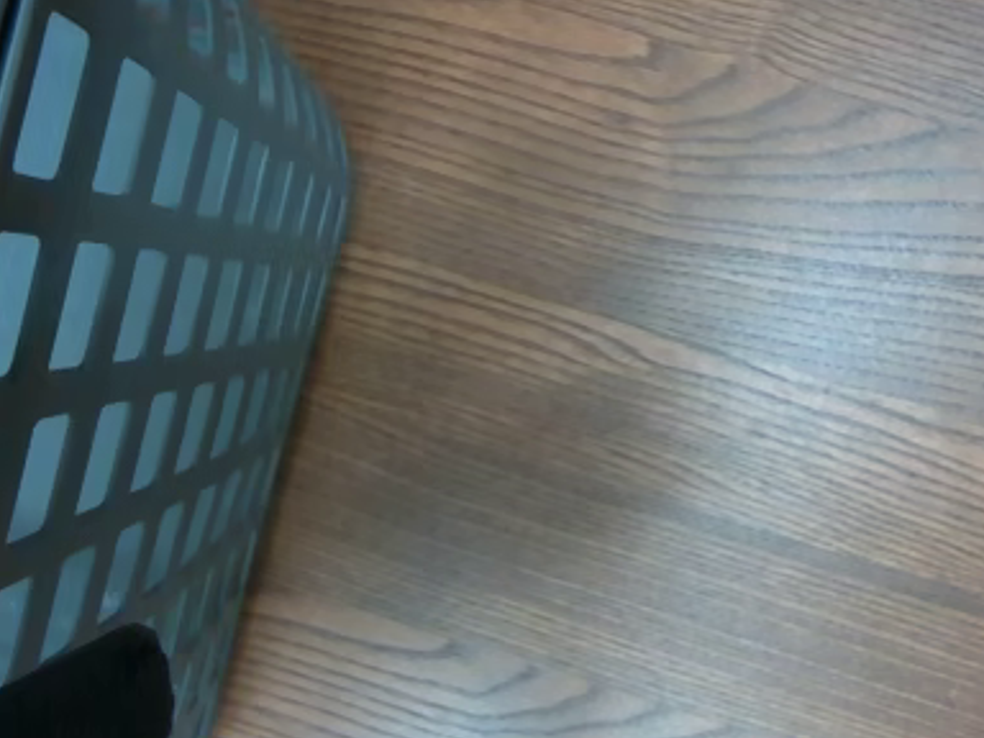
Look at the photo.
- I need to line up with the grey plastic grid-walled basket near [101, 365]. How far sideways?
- 105 mm to the left
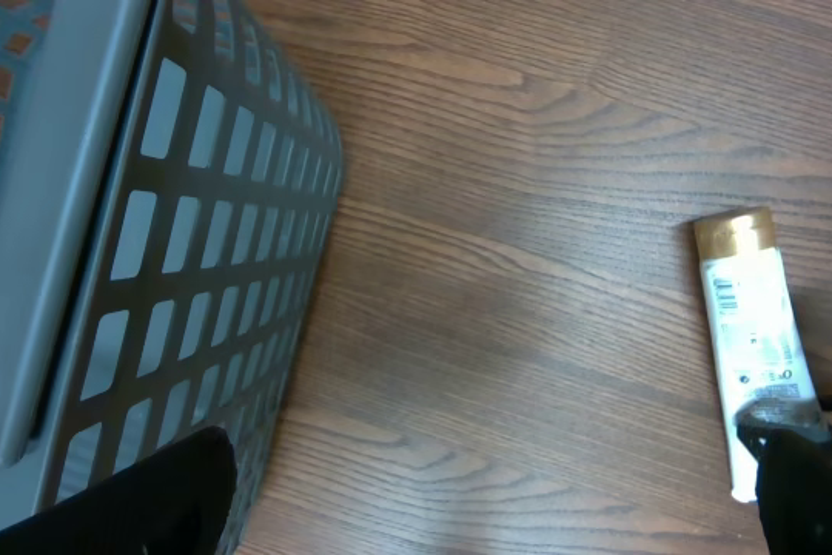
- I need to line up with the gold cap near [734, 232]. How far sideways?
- 158 mm to the right
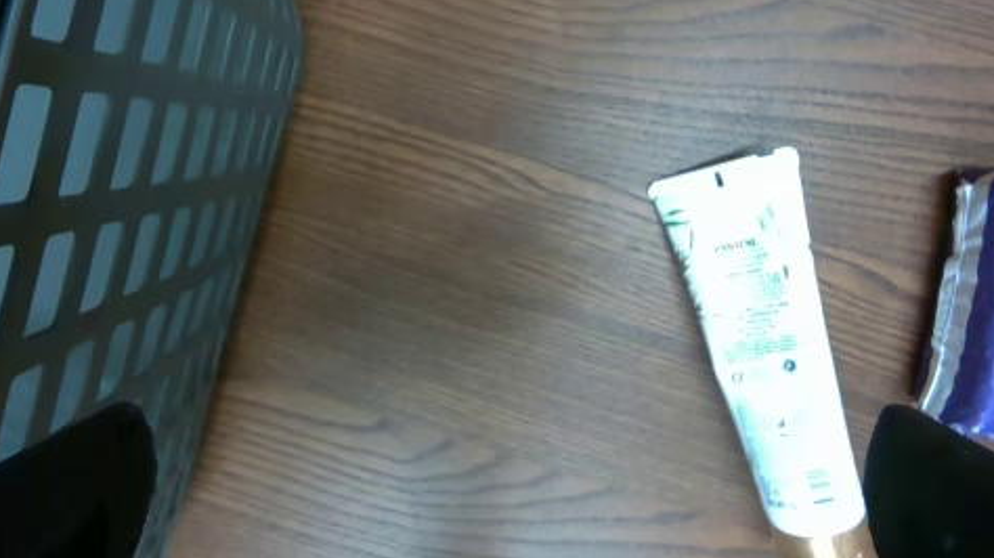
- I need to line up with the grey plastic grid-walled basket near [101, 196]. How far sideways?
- 105 mm to the left
